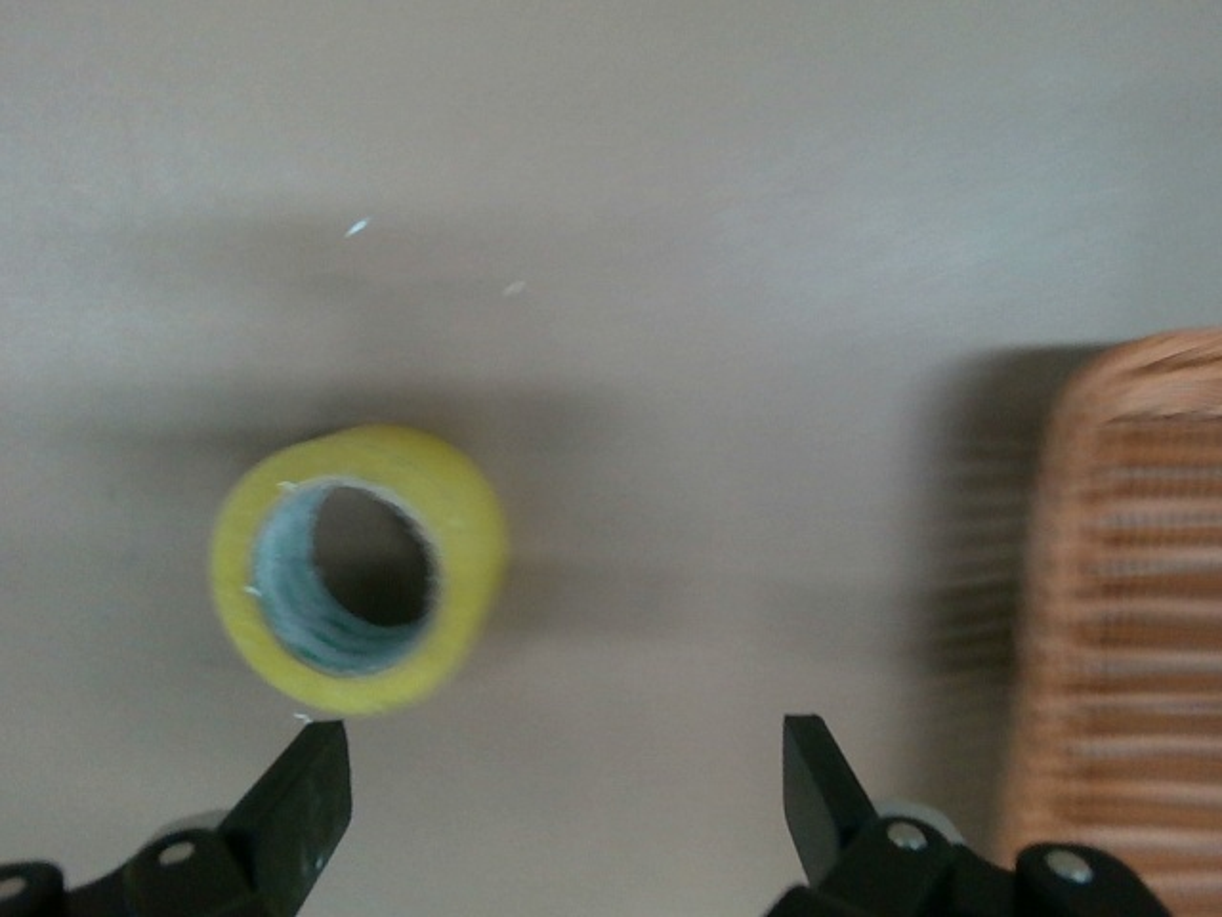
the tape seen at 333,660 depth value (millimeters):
296
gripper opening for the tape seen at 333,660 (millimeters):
110
